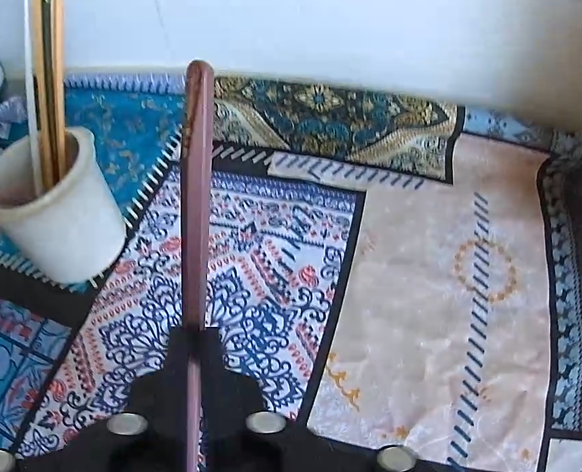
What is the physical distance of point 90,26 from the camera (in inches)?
14.56

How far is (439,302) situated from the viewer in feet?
0.939

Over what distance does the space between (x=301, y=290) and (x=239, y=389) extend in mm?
204

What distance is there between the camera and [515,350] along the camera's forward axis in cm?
26.2

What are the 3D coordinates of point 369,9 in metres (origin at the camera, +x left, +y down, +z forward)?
(-0.073, -0.178, 0.300)

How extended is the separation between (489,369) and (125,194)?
0.328 metres

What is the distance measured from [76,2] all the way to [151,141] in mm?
176

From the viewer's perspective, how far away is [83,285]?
0.298 meters

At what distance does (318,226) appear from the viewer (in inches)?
12.87

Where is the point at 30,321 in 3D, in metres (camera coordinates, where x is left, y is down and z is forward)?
(0.200, 0.069, 0.278)

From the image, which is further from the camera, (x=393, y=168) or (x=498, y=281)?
(x=393, y=168)

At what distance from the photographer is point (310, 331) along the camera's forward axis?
27.6 centimetres

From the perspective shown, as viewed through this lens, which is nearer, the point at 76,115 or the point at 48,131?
the point at 48,131

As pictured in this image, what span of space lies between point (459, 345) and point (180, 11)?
0.361 meters

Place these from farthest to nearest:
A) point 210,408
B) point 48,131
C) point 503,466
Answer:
point 48,131
point 503,466
point 210,408

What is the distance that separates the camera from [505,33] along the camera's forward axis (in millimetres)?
276

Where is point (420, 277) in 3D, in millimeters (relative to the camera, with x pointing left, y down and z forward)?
(-97, 30, 299)

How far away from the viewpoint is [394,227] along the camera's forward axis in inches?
12.81

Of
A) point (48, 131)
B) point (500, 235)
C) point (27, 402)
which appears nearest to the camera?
point (27, 402)

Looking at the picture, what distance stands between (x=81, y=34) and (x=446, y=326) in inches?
17.69

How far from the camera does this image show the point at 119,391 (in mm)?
249

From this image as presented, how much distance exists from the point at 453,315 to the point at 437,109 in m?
0.164
